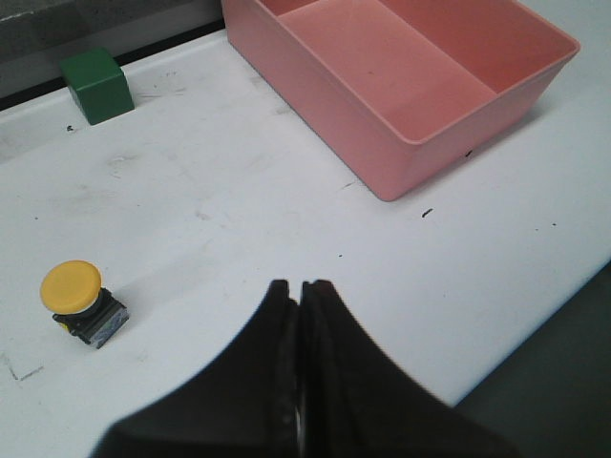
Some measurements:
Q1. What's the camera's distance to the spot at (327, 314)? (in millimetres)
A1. 103

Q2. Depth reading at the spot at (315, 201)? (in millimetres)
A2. 456

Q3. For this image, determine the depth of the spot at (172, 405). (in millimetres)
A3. 65

